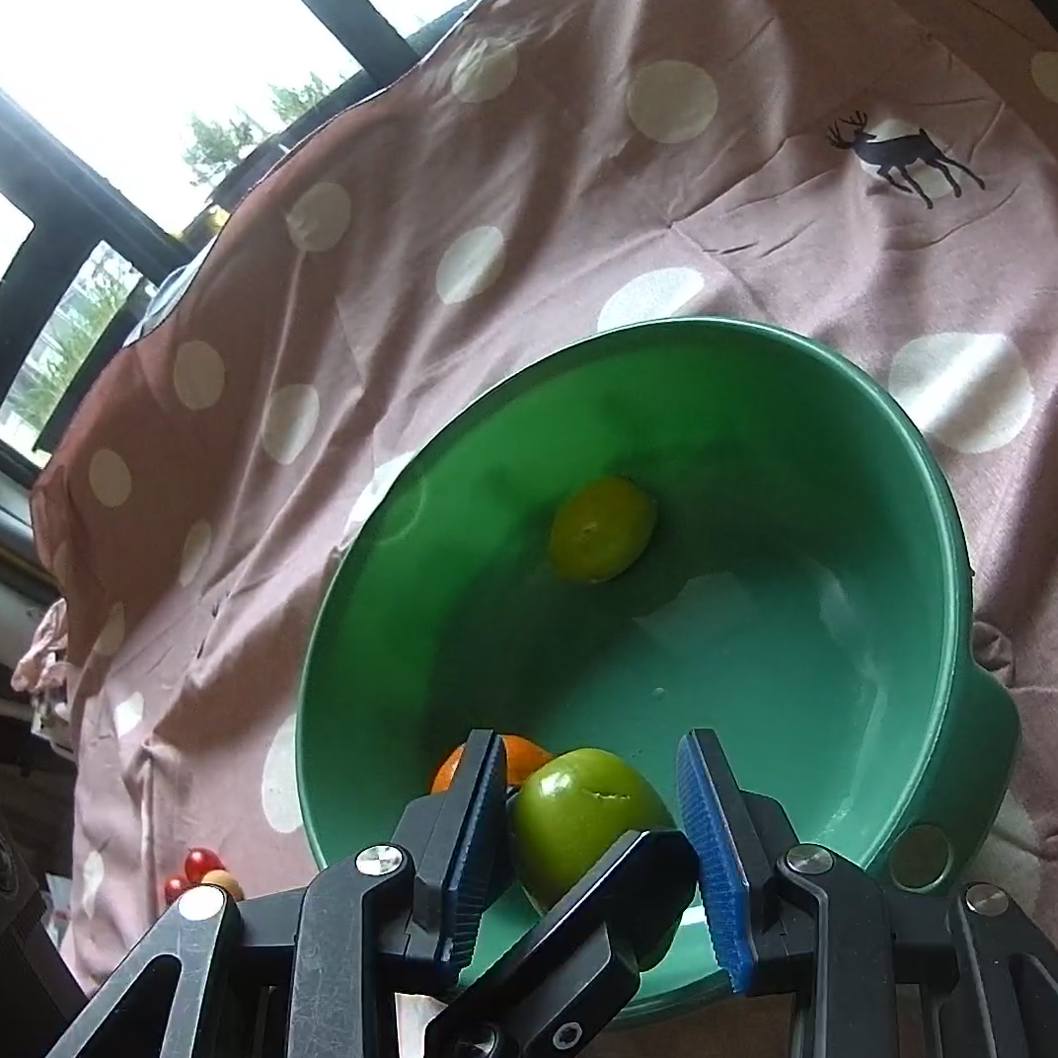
How much jaw opening does the lime at column 602, row 525 require, in millimeters? Write numbers in words.
thirty-five millimetres
how far away is the pink spotted cloth at column 651, row 156 from the camera in this shot
I need it in millimeters. Write numbers in words.
three hundred forty-three millimetres
What distance separates the green apple at column 585, row 797 from the camera, in millimeters? Write numbers in words.
one hundred seven millimetres
